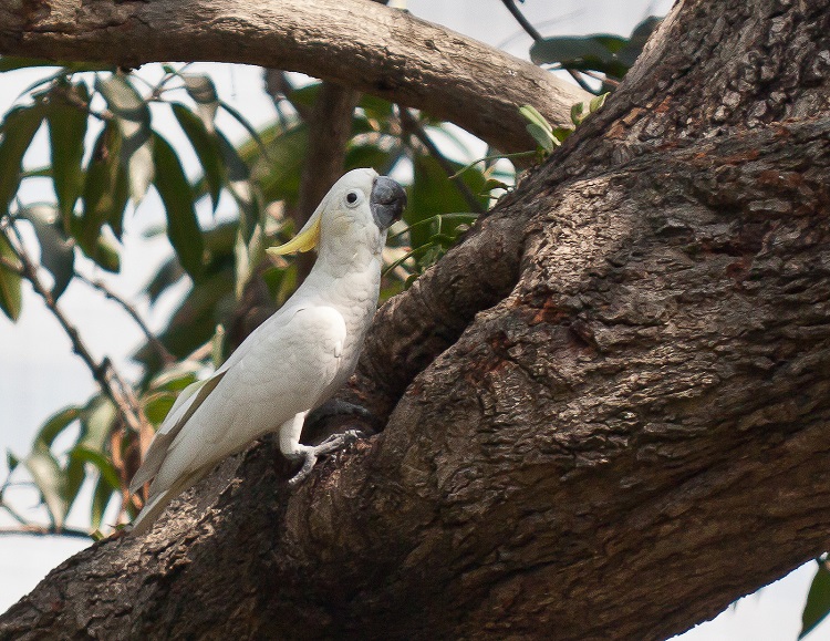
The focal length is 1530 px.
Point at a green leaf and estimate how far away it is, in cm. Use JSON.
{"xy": [178, 207], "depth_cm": 156.1}
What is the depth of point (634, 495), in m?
0.911
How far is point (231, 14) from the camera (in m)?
1.249
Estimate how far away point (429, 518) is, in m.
0.953
